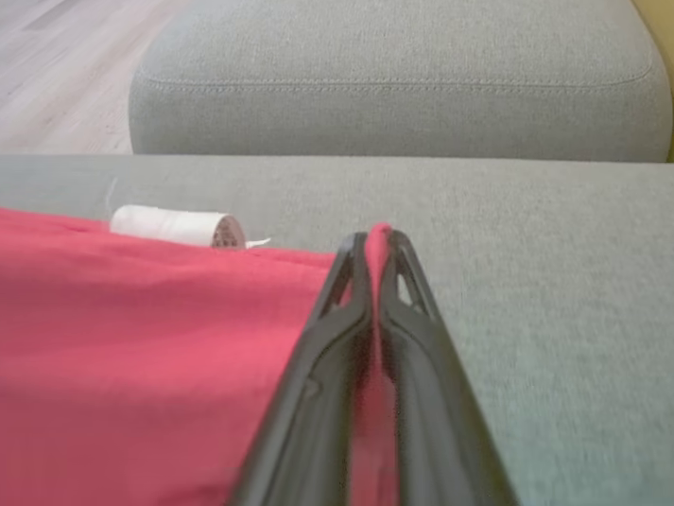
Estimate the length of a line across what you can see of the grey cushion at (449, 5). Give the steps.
Physical size ≈ 49.0 cm
Edges: (192, 1), (632, 8)
Size in the image = sqrt((632 - 192)^2 + (8 - 1)^2) = 440 px
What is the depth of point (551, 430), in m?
0.156
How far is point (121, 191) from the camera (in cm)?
28.4
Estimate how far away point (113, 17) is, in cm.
148.9
